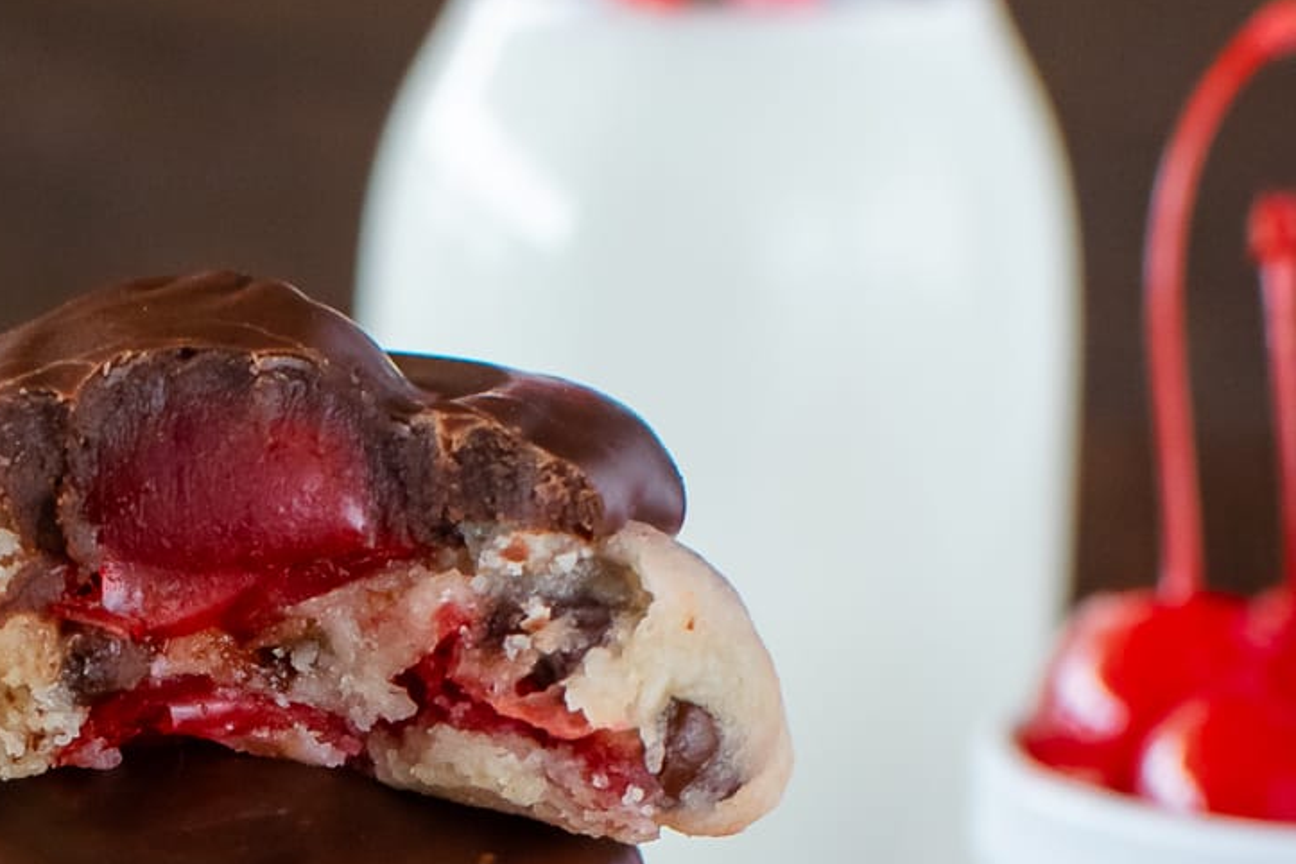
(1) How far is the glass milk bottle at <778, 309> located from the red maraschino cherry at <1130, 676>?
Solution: Straight line: 7.2 centimeters.
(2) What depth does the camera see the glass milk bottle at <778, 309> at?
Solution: The depth is 52.2 centimeters.
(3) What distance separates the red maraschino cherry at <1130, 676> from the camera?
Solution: About 46.4 centimeters.
